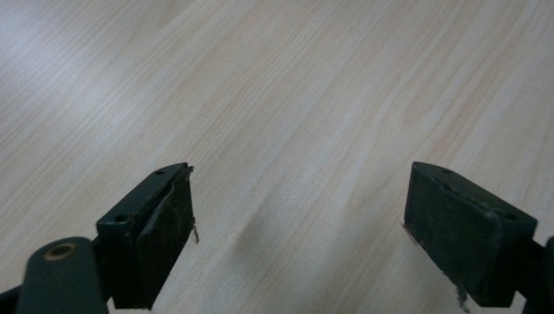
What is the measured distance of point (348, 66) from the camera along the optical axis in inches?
5.86

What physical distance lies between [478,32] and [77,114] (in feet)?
0.770

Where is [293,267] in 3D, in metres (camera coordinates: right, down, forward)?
(0.007, 0.044, 0.111)

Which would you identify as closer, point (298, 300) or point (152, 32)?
point (298, 300)

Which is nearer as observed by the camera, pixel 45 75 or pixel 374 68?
pixel 374 68

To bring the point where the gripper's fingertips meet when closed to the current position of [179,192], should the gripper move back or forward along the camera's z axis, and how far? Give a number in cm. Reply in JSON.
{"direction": "back", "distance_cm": 2.7}

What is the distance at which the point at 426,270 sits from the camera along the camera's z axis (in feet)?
0.331

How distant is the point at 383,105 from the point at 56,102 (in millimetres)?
208

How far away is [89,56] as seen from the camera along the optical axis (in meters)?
0.205

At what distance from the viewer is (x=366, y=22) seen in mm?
160

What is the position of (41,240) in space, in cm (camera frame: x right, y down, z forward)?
(-12.0, 4.3, 14.4)

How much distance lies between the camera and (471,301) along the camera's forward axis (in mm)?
84

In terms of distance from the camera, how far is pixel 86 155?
16.3cm

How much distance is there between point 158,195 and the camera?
0.076 m

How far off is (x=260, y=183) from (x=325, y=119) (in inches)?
1.74

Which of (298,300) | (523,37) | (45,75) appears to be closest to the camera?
(298,300)

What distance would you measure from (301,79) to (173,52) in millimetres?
92

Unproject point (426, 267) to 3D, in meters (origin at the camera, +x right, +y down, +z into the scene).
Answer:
(0.054, 0.040, 0.101)

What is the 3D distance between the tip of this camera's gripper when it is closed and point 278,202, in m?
0.020

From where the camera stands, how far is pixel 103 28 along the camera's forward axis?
217 millimetres

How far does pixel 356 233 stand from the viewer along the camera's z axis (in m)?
0.112

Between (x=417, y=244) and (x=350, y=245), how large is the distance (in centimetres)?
2.4

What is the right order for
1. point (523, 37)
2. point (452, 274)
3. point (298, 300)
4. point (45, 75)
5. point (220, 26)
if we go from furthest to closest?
1. point (45, 75)
2. point (220, 26)
3. point (523, 37)
4. point (298, 300)
5. point (452, 274)

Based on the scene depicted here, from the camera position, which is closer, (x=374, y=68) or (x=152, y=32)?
(x=374, y=68)

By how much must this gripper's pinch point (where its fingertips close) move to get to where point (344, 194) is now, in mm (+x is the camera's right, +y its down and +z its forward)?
(18, 9, 7)

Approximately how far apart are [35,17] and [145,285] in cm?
29.8

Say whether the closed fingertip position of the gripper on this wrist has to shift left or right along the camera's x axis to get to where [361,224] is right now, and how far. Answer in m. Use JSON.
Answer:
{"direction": "right", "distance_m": 0.023}
